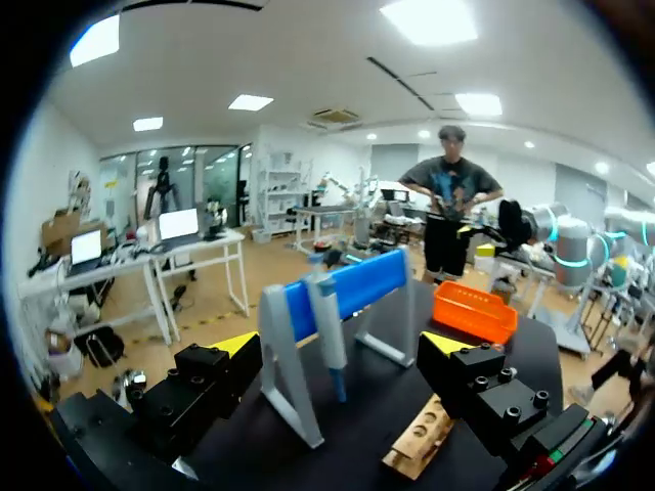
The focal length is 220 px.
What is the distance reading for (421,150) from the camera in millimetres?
5025

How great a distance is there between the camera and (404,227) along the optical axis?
7.784ft

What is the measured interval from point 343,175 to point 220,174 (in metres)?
3.373

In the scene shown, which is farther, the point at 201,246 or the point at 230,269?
the point at 230,269

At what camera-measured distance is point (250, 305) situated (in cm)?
202.8

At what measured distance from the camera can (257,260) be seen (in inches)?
127.35

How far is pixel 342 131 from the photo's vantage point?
14.421 ft

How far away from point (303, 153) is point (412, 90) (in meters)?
3.213

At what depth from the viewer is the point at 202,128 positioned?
3.595m

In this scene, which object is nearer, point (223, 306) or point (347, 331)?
point (347, 331)

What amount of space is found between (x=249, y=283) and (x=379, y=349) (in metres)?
2.289

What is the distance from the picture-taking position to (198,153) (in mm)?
4215

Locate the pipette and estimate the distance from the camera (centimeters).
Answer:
(330, 327), 24.1 centimeters

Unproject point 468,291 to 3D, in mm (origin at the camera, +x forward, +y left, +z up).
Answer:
(652, -451, -121)

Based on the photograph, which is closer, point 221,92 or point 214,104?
point 221,92

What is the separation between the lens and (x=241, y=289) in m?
2.344

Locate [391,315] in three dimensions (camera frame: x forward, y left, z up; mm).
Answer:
(655, -168, -188)

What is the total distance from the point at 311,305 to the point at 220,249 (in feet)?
13.459
